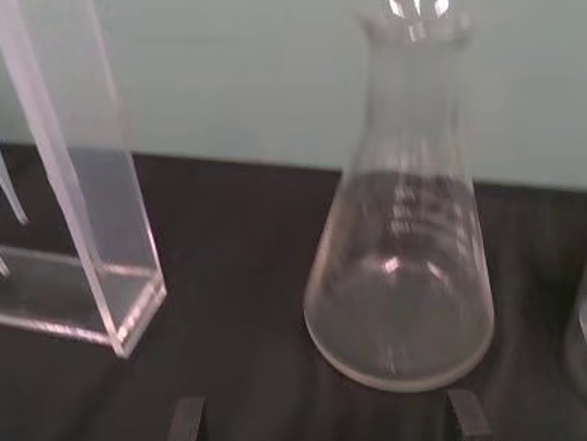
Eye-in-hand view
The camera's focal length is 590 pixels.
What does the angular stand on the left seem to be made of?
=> It seems to be made of clear plastic, such as acrylic.
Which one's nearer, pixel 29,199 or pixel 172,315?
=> pixel 172,315
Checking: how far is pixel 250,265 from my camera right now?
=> 31.0 centimeters
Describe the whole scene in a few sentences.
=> Clear labware-style items stand on a dark surface in front of a pale greenish wall. A conical vessel is right of center, a clear angular stand is on the left, and part of another transparent object shows at the right edge. Two dark gripper tips poke in at the bottom.
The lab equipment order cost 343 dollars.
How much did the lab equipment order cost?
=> 343 dollars
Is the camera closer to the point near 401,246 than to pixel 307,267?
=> yes
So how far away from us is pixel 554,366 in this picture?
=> 25.1 centimeters
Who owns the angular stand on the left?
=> The photo can't tell us who owns it.
